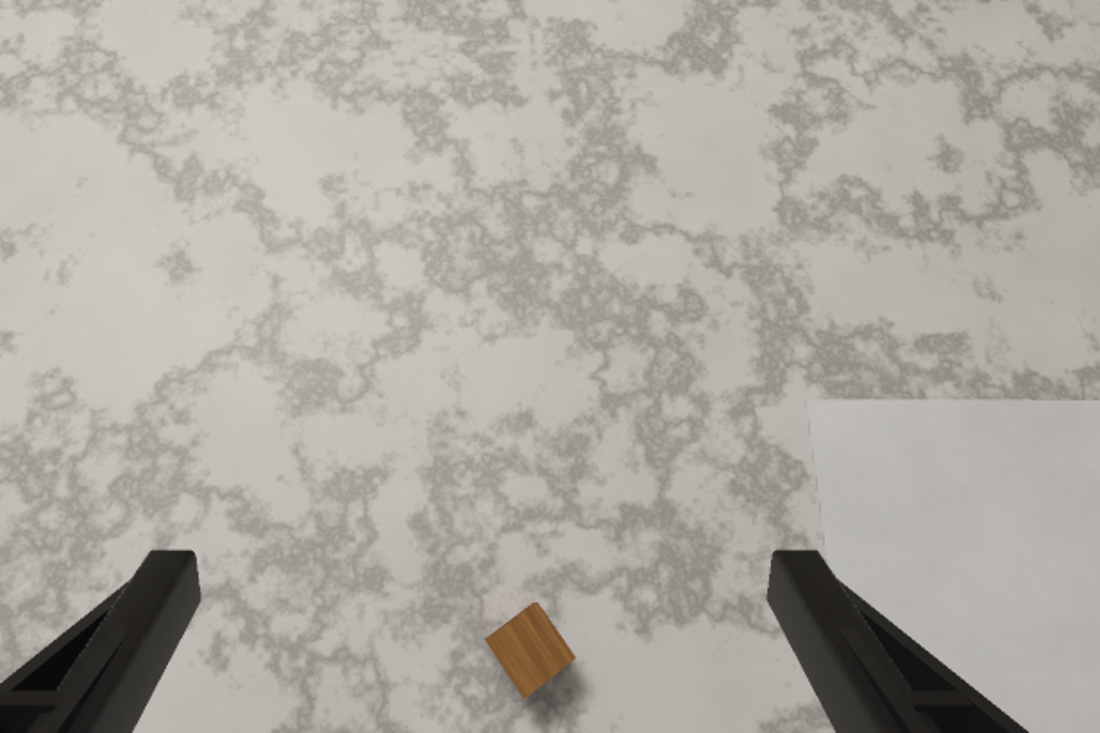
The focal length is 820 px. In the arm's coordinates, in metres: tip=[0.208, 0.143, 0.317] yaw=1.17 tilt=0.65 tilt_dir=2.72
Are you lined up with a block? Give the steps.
Block: pixel (530, 649)
Where the gripper would land if lowered straight down: (475, 596)
Gap right in the picture ≈ 0.022 m
Gap up in the picture ≈ -0.020 m
Picture right, in the arm's axes = (cos(yaw), sin(yaw)) = (cos(1.17), sin(1.17)) = (0.390, 0.921)
Picture up, in the arm's axes = (-sin(yaw), cos(yaw)) = (-0.921, 0.390)
Move = gap right · picture right + gap up · picture up = 0.022 · (0.390, 0.921) + (-0.020) · (-0.921, 0.390) = (0.027, 0.012) m
New position = tip + move = (0.208, 0.143) + (0.027, 0.012) = (0.235, 0.155) m
Length of the move = √(0.027² + 0.012²) = 0.030 m
Lined up (within 0.02 m)? 0.030 ≥ 0.02, so no
